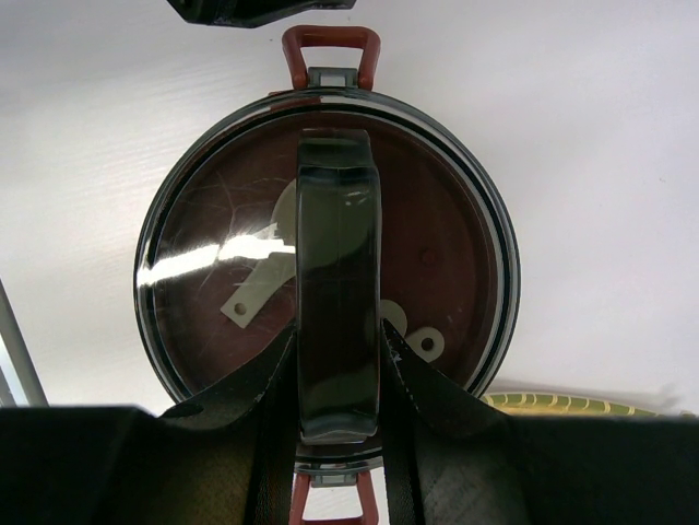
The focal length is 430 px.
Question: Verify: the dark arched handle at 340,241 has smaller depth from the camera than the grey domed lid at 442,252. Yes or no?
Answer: Yes.

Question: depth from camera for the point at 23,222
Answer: 12.2 in.

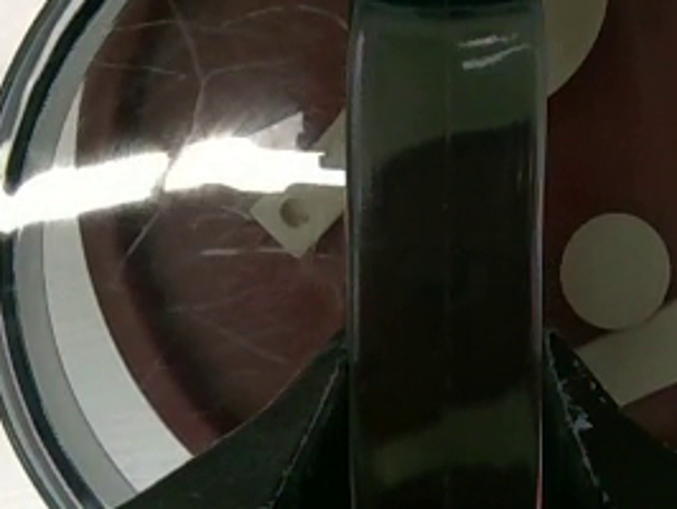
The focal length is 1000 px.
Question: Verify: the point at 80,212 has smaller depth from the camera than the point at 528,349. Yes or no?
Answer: No.

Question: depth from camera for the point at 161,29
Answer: 6.5 in.

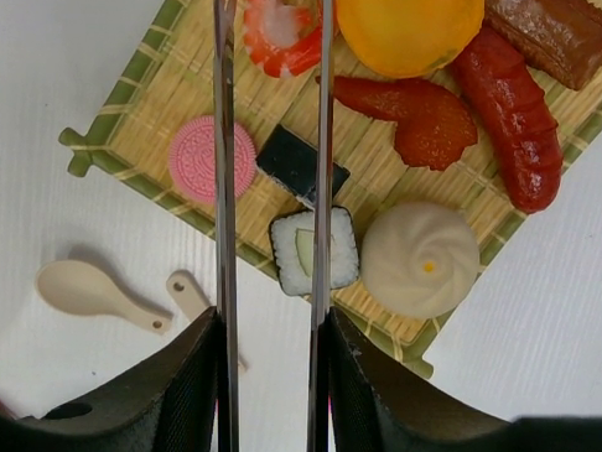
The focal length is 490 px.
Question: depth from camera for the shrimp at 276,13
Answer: 8.9 in.

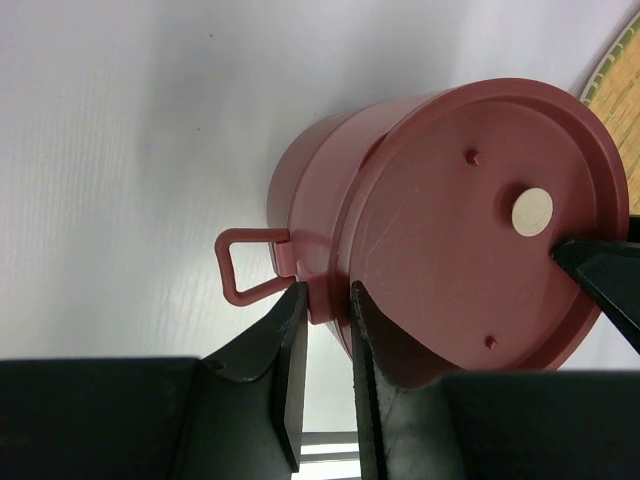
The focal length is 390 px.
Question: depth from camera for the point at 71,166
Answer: 9.7 in.

